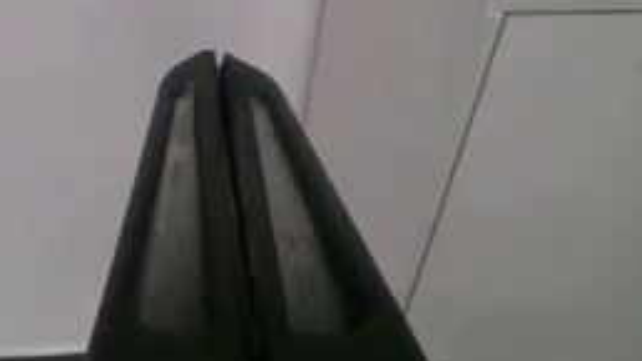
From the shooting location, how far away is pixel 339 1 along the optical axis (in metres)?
0.680

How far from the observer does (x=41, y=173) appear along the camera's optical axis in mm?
818

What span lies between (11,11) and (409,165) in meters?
0.373

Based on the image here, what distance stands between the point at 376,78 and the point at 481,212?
0.133 m

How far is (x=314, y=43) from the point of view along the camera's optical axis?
76.9 cm

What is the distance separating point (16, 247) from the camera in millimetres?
893

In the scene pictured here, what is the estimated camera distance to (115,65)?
74.1 centimetres

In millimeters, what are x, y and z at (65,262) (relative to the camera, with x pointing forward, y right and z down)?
(927, -296, 97)

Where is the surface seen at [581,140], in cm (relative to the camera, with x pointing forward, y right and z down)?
(48.9, 13.9, -2.3)

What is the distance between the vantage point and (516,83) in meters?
0.445

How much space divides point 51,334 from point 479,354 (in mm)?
596

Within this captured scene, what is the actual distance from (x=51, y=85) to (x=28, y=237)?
0.727 ft

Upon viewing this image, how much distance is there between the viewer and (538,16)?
0.418 metres

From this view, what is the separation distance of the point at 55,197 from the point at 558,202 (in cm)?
53.0

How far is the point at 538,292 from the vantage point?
0.595m

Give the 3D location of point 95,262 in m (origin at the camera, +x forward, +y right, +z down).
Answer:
(0.937, -0.263, 0.097)

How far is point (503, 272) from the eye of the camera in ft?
1.862

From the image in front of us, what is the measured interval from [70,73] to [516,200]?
1.389 feet
